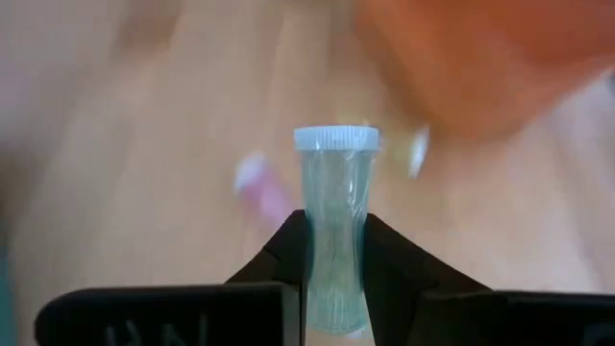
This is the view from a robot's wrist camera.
How much farther off is the surface at (260,210) than the surface at (320,149) (centimetres)? No need to be exact.

The gap is 11 centimeters.

How much farther off is the surface at (52,215) than the pale green bottle at (334,227) (centimetres)? No need to be exact.

The gap is 10 centimeters.

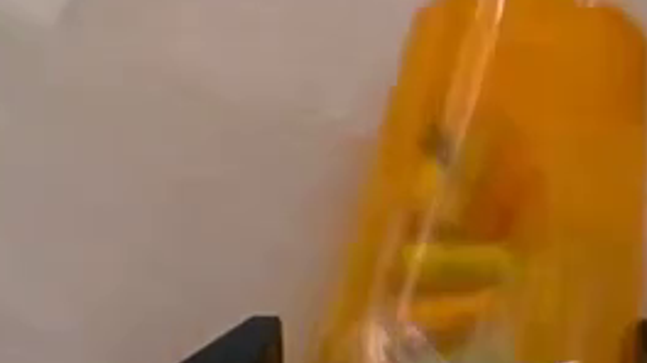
How much farther off is the surface at (89,15) than the surface at (545,150) (centimetres)? No need to be exact.

The gap is 4 centimeters.

